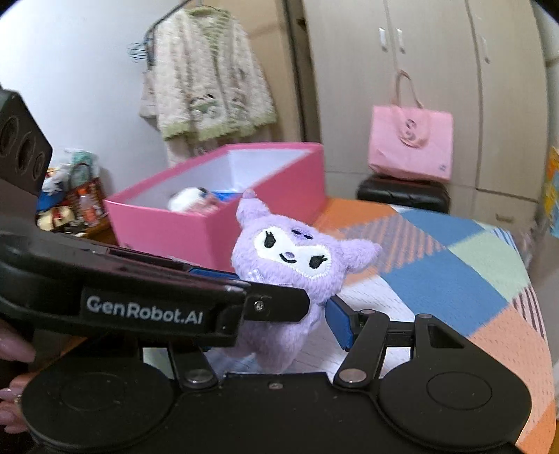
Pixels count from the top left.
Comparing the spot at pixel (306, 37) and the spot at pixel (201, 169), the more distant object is the spot at pixel (306, 37).
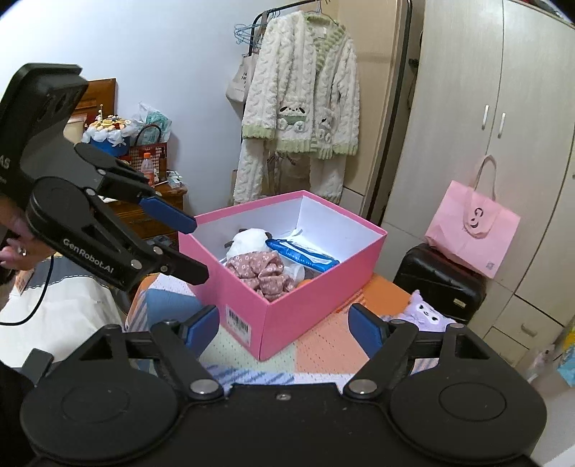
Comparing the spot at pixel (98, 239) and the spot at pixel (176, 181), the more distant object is the spot at pixel (176, 181).
